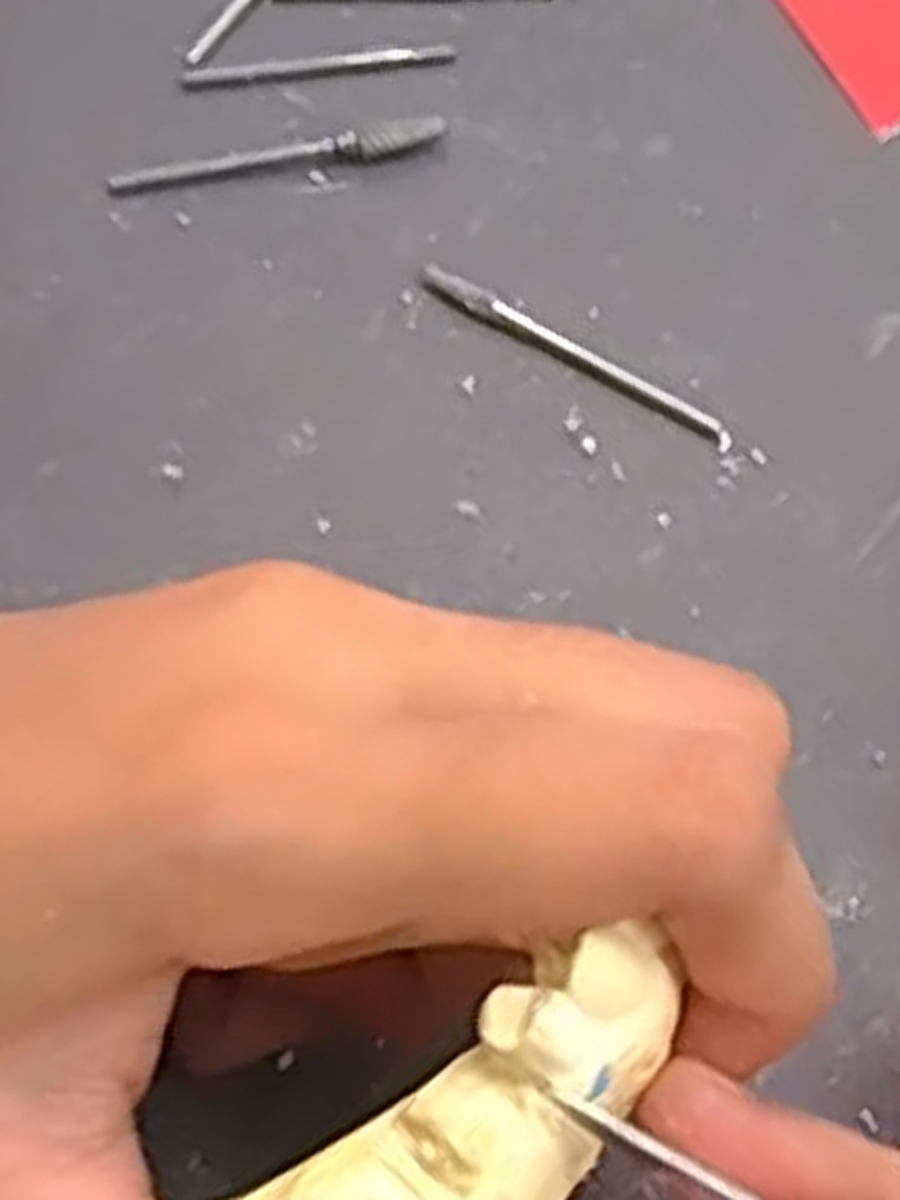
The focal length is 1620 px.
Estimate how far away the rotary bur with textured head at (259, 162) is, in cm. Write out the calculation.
Endpoints: (108, 195), (447, 132)
Actual size ≈ 5.3 cm
Apparent size = sqrt((447 - 108)^2 + (195 - 132)^2) = 345 px
Depth = focal length * actual size / apparent size = 1620 * 5.3 / 345 = 24.9 cm
